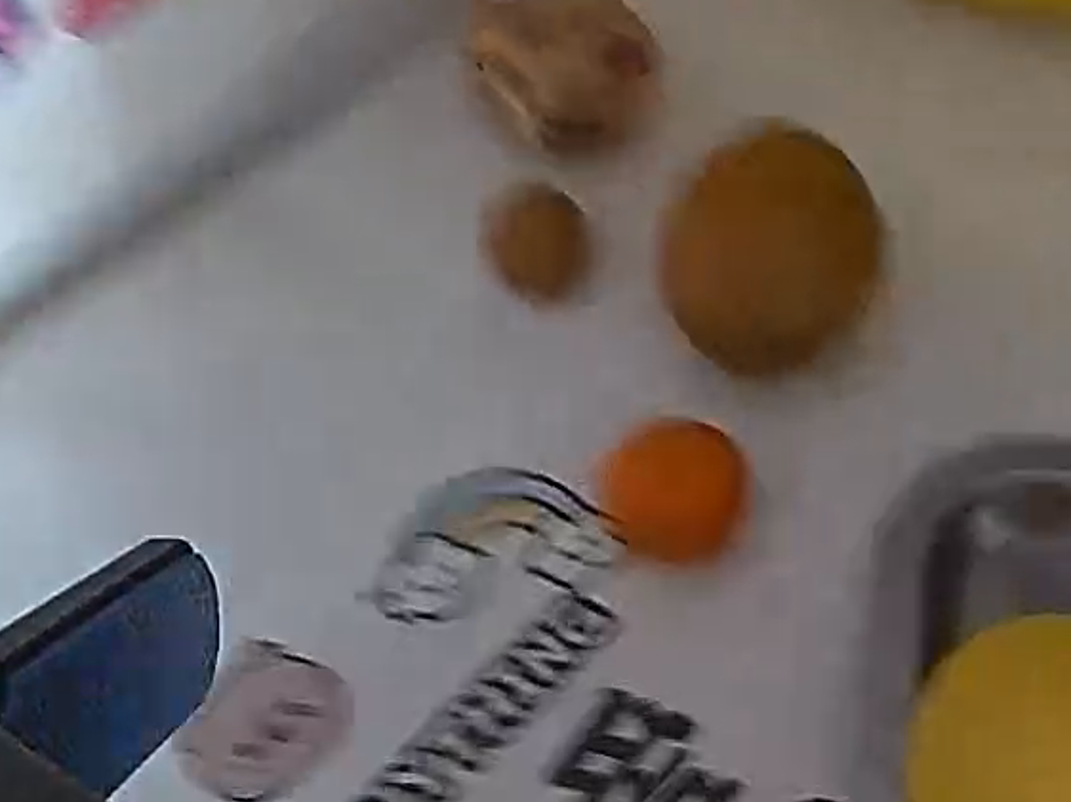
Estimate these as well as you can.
Q1. To keep the small orange seen at (675, 492) from colliding with the yellow lemon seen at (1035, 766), which sideways direction in the image should it not be moved, left or right?
A1. right

Q2. In a left-right flipped copy of this picture, which side would the yellow lemon be on relative to the small orange seen at (675, 492), right or left?
A2. left

Q3. Tearing strips off a print of this image starting at its bottom, which of the small orange seen at (675, 492) or the yellow lemon is torn away first?
A3. the yellow lemon

Q4. Scrolling through this picture from its upper end, which of the small orange seen at (675, 492) or the yellow lemon do you come across first?
A4. the small orange

